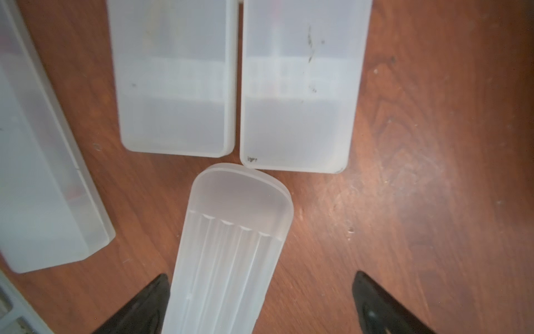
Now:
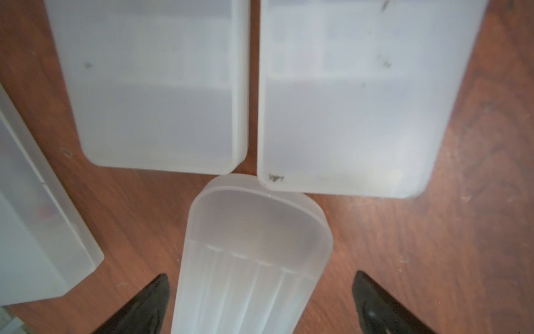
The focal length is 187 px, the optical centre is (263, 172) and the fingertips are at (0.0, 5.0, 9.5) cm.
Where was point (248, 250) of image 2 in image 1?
[234, 217]
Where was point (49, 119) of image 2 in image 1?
[88, 122]
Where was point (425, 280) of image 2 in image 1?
[368, 248]
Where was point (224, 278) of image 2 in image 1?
[216, 241]
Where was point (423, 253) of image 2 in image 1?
[363, 225]
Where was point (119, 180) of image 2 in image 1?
[136, 168]
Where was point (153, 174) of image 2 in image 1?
[163, 163]
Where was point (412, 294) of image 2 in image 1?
[360, 260]
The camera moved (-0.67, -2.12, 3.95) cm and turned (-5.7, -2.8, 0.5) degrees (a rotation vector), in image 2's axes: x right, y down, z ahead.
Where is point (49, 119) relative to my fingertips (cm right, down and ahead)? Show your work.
Same point in image 1: (88, 122)
Lens distortion: small
Without the rotation = (88, 122) rotated by (5.7, 2.8, -0.5) degrees = (99, 106)
Parallax in x = 99 - 49 = 50 px
Pixels from centre = 99 - 263 = -164 px
Depth = (focal length * move right - pixels from centre * move ahead) / parallax = (187 * (-0.67) - (-164) * 3.95) / 50 = (-125.29 - (-647.8)) / 50 = 522.51 / 50 = 10.5 cm
Right of the camera ≈ -12.0 cm
Down from the camera ≈ -2.8 cm
From the fingertips = (right, down, depth) - fingertips = (-12.0, -2.8, 10.5) - (0.0, 5.0, 9.5) = (-12.0, -7.8, 1.0) cm
Between the fingers? no
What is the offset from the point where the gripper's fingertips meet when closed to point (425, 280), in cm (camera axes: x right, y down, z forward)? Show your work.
Same point in image 1: (368, 248)
Lens distortion: small
Without the rotation = (368, 248) rotated by (5.7, 2.8, -0.5) degrees = (377, 228)
Parallax in y = 228 - 280 = -52 px
Pixels from centre = 228 - 172 = 56 px
Depth = (focal length * move down - pixels from centre * move ahead) / parallax = (187 * (-2.12) - 56 * 3.95) / (-52) = (-396.44 - 221.2) / (-52) = -617.64 / (-52) = 11.9 cm
Right of the camera ≈ 10.3 cm
Down from the camera ≈ 6.5 cm
From the fingertips = (right, down, depth) - fingertips = (10.3, 6.5, 11.9) - (0.0, 5.0, 9.5) = (10.3, 1.5, 2.4) cm
Between the fingers? no
